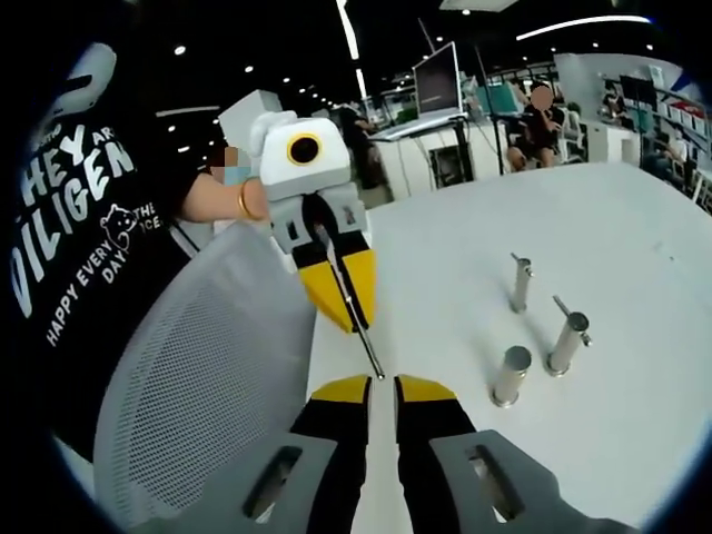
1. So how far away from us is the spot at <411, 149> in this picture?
Around 1781 mm.
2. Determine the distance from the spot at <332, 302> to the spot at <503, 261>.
254 mm
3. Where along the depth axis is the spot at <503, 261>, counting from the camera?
Depth: 283 mm.
